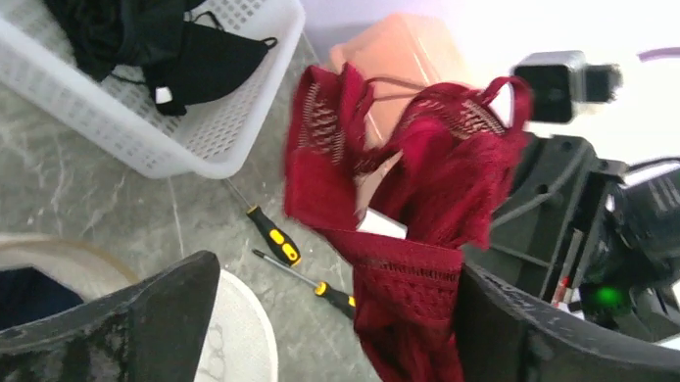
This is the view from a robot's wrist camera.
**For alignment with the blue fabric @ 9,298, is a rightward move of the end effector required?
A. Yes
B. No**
B

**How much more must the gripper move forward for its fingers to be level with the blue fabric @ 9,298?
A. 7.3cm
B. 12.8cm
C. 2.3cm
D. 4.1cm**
D

